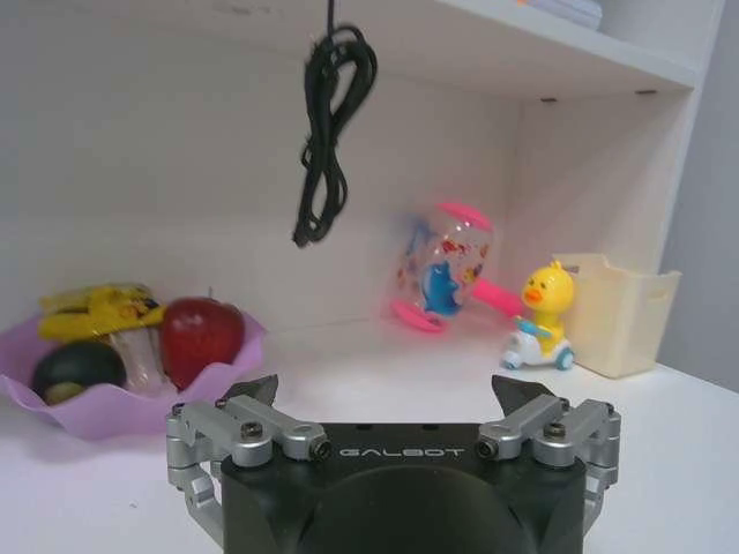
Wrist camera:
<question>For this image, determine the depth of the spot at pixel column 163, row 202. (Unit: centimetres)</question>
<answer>49.0 centimetres, roughly.</answer>
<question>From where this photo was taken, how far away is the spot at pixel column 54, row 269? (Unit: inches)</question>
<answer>It's roughly 17.7 inches from the lens.</answer>
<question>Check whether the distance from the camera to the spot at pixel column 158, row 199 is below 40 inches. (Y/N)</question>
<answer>Y</answer>
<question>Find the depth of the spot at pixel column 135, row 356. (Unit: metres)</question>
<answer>The spot at pixel column 135, row 356 sits about 0.388 metres away.</answer>
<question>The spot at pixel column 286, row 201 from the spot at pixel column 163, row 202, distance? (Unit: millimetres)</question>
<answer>Roughly 143 millimetres.</answer>
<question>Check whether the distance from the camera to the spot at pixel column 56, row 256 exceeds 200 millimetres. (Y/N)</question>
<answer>Y</answer>
